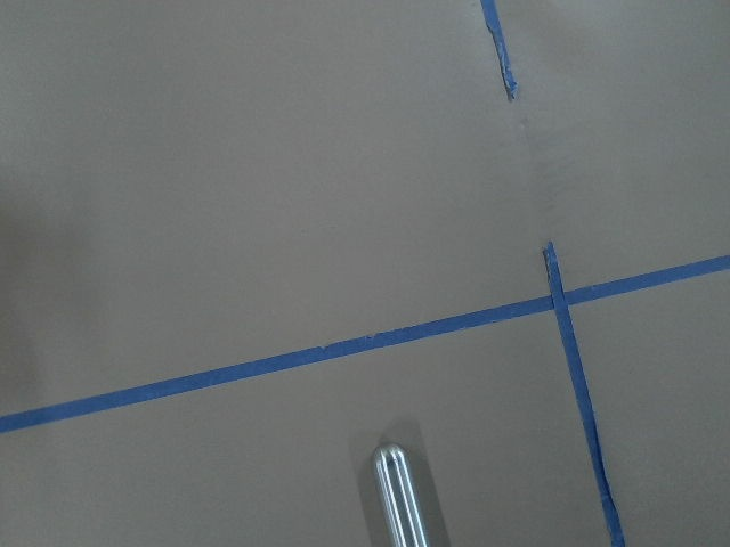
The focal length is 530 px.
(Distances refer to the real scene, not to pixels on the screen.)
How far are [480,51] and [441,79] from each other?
0.036 meters

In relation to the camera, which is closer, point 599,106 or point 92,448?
point 92,448

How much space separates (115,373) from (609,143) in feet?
1.219

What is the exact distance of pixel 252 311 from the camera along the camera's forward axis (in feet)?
1.141

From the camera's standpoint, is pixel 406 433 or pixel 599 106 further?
pixel 599 106

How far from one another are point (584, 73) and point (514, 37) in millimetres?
57

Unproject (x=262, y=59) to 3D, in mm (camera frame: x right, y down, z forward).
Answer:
(-70, -149, 363)

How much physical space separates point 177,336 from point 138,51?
0.635 feet

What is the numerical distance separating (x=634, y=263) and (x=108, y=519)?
0.387m

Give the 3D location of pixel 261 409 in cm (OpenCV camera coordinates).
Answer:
(-6.7, 8.6, 34.3)

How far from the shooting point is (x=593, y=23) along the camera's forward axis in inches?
15.26

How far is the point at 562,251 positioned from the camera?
37.0 cm

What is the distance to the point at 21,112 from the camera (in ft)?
1.135

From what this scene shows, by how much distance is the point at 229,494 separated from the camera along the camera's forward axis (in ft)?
1.103

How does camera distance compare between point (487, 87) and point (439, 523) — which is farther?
point (487, 87)

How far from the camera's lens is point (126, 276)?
34.3 centimetres

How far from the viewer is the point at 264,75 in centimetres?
36.3

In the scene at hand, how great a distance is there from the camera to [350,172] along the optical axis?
0.362 meters

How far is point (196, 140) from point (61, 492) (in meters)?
0.239

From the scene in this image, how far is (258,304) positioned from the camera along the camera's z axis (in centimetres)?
34.9

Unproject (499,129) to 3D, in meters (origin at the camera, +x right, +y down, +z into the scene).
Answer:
(0.094, -0.104, 0.374)
